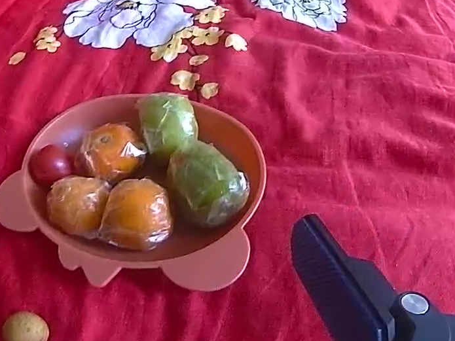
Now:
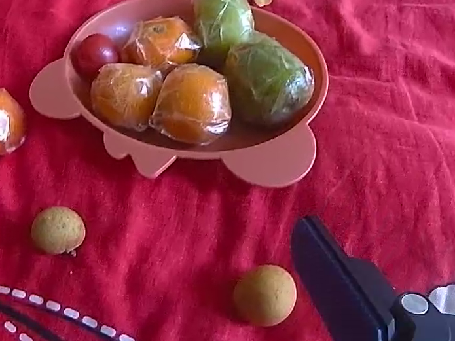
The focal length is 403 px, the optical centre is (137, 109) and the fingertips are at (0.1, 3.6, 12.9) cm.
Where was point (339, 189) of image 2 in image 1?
[272, 286]
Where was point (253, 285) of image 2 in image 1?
out of view
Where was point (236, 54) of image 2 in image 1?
[174, 166]
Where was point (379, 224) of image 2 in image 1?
[309, 317]
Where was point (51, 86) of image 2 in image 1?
[11, 199]
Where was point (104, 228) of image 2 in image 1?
[64, 328]
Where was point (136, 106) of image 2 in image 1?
[85, 220]
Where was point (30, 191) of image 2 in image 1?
[0, 295]
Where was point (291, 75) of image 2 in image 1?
[224, 185]
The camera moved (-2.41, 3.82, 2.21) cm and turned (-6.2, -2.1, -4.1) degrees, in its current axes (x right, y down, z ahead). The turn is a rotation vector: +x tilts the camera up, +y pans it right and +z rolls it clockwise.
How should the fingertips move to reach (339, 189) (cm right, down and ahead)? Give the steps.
In image 1: (272, 286)
Lens distortion: too large to triangulate
Depth ≈ 16.8 cm
Right of the camera ≈ 9.4 cm
Down from the camera ≈ 3.7 cm
Offset = (right, down, depth) - fingertips = (9.4, 3.7, 16.8) - (0.1, 3.6, 12.9) = (9.3, 0.1, 3.9) cm
Would the fingertips close on that exact spot? no
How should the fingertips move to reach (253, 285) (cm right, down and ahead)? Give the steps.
In image 1: out of view, so can't triangulate
Depth ≈ 14.3 cm
Right of the camera ≈ 4.6 cm
Down from the camera ≈ 6.9 cm
Offset = (right, down, depth) - fingertips = (4.6, 6.9, 14.3) - (0.1, 3.6, 12.9) = (4.5, 3.3, 1.4) cm
Would the fingertips close on that exact spot? no
